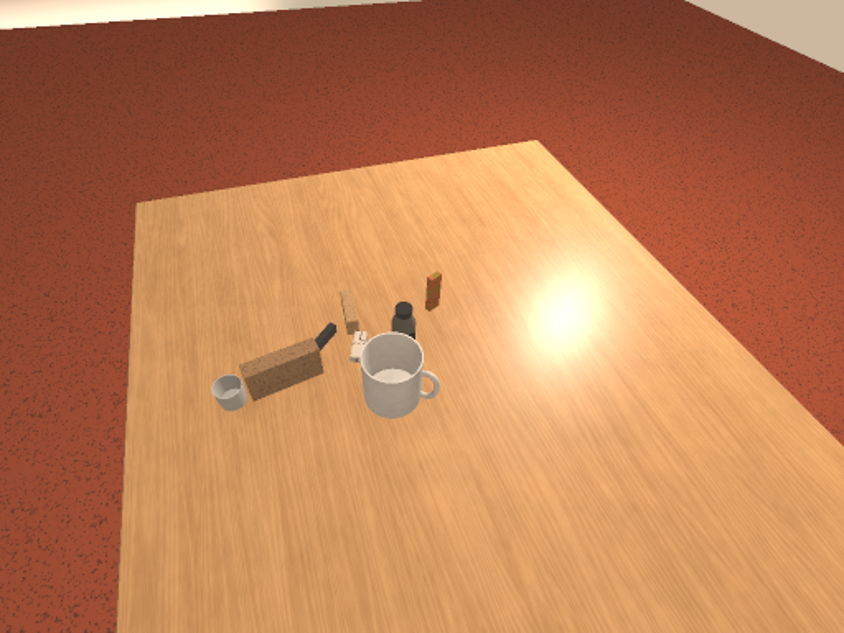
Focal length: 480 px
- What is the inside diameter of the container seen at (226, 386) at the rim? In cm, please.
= 4.5
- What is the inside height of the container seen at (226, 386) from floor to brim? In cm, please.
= 3.8
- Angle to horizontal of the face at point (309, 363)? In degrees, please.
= 89
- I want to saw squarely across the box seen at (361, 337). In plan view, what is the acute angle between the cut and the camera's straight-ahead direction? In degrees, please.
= 86
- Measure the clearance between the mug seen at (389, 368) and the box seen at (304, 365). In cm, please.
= 8.0
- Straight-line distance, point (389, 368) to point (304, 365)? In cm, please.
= 15.0
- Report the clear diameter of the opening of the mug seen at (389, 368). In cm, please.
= 9.4
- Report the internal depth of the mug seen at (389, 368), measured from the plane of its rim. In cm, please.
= 10.0
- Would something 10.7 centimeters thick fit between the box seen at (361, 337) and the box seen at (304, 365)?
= No.
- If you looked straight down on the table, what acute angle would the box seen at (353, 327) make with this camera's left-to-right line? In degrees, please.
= 76
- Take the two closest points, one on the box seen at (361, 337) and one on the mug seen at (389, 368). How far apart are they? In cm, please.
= 3.5
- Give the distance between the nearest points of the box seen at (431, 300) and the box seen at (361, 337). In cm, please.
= 13.4
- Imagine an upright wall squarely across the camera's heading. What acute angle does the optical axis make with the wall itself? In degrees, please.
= 41
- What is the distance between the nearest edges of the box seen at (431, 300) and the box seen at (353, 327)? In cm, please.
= 13.9
